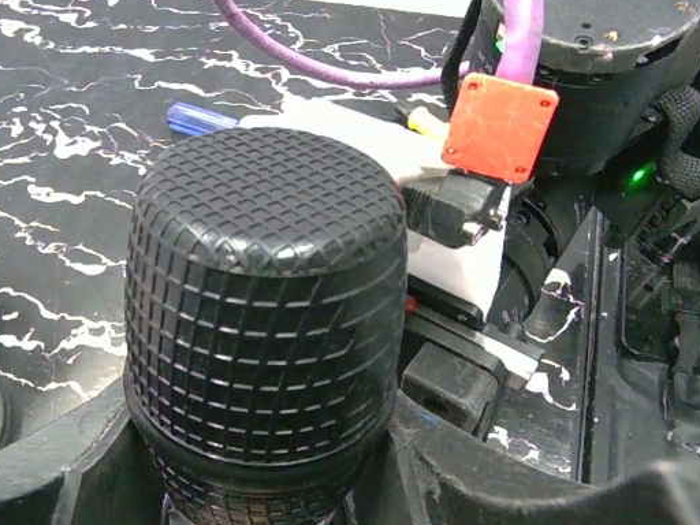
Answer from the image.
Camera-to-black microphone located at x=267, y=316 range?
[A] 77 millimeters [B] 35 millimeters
A
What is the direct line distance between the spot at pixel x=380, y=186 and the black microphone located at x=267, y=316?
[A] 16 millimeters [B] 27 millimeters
B
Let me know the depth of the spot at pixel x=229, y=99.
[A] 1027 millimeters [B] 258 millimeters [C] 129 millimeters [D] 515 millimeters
D
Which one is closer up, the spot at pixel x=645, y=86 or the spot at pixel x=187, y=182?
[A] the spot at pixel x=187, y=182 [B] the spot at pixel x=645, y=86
A
